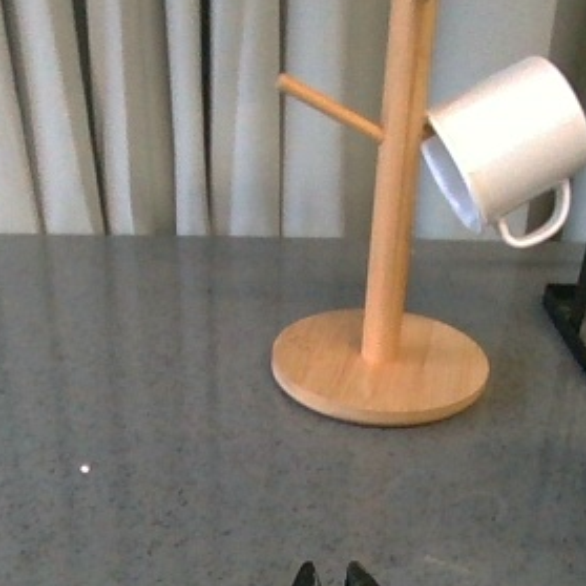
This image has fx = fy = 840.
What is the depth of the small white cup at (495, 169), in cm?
43.6
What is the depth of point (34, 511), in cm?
38.8
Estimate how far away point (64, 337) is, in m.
0.546
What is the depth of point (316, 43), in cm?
60.4
